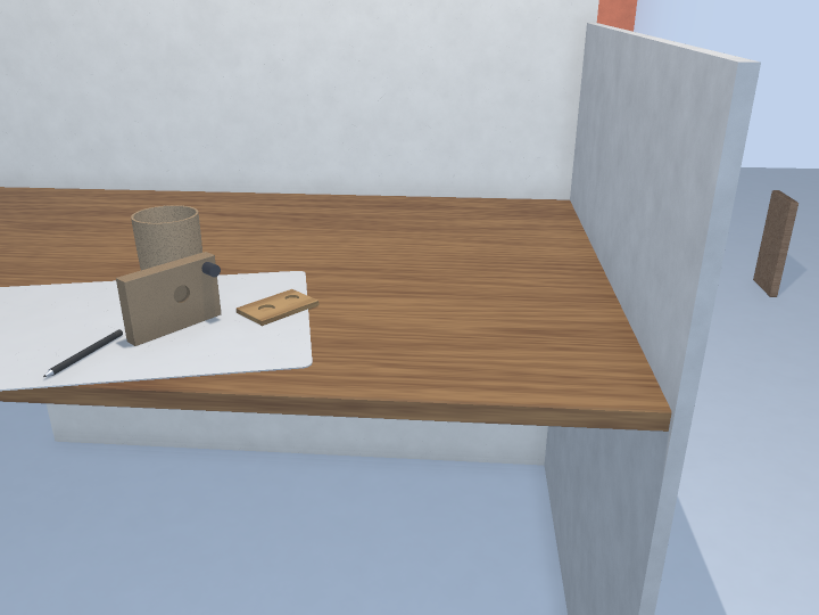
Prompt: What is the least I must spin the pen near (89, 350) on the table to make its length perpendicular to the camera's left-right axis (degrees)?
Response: 21 degrees

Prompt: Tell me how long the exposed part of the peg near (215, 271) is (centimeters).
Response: 2 centimetres

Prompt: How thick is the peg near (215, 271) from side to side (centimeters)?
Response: 2 centimetres

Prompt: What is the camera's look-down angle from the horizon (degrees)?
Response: 24 degrees

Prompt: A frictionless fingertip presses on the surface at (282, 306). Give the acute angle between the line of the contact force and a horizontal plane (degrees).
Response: 88 degrees

